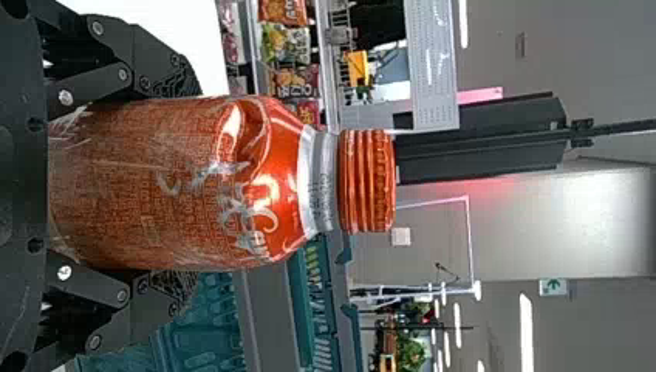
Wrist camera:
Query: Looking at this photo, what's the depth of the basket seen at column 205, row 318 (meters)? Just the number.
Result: 0.30
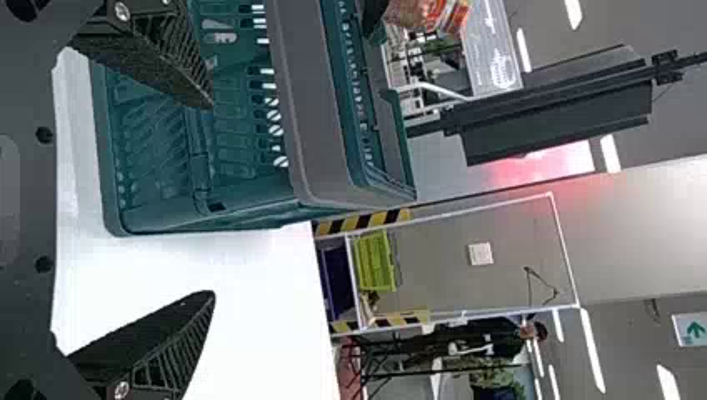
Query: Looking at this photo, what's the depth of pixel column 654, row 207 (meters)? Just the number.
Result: 1.90
